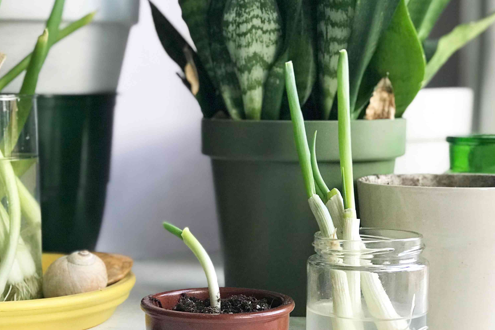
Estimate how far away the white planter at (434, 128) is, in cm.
118.8
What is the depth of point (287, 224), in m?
0.952
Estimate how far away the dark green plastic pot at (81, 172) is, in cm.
115.4
